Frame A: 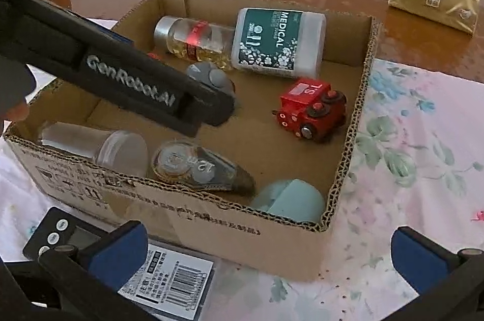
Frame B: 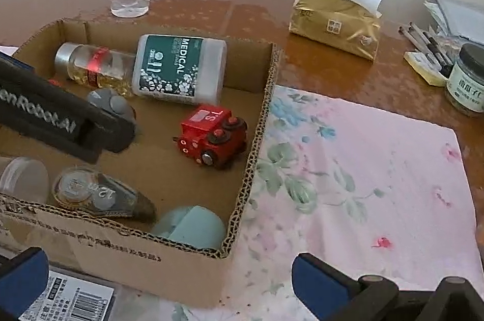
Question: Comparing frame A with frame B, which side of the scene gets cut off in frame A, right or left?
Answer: right

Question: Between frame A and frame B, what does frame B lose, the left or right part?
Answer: left

